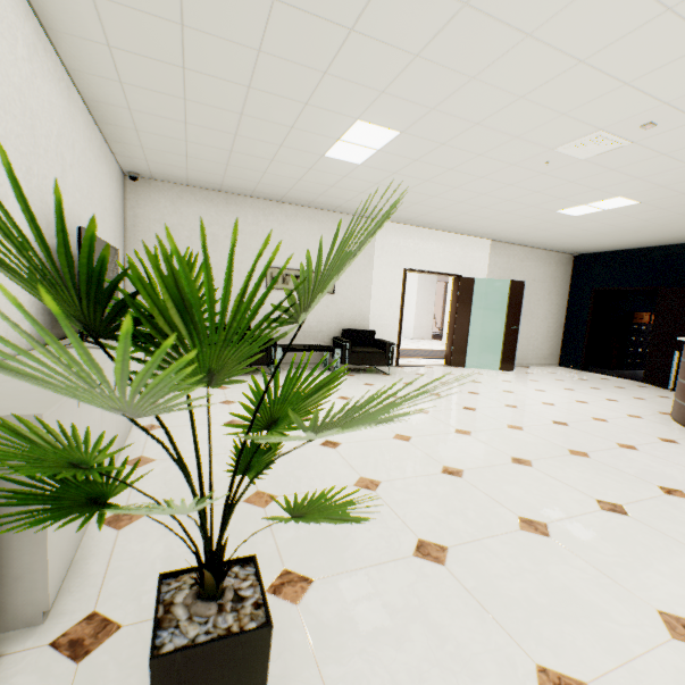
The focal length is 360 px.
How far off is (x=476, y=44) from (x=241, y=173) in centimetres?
368

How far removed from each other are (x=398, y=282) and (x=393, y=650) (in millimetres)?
6945

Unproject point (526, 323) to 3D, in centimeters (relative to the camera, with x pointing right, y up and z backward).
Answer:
(473, 49, -931)

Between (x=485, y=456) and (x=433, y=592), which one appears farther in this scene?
(x=485, y=456)

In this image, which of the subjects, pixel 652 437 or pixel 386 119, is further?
pixel 652 437

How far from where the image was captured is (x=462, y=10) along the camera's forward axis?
217 cm

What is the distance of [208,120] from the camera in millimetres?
3767

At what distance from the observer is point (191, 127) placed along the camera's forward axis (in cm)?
395

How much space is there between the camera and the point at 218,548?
2.60 ft

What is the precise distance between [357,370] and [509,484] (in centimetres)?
451

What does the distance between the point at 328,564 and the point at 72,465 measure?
141cm

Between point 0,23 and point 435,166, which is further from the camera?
point 435,166

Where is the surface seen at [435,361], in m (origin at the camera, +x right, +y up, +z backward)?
(2.35, -0.50, -9.12)

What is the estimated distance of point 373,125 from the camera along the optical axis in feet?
11.8

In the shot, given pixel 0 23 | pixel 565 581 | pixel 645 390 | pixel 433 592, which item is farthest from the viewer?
pixel 645 390

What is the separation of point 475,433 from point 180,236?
17.8 feet

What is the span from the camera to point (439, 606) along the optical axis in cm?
152

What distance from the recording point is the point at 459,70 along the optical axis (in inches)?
106

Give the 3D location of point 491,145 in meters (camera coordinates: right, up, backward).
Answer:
(1.56, 2.05, -3.84)

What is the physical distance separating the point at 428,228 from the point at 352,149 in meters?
4.09

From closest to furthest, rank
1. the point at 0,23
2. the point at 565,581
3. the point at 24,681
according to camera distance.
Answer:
the point at 24,681
the point at 565,581
the point at 0,23

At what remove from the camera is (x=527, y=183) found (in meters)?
4.81

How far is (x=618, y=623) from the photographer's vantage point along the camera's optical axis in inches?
58.6
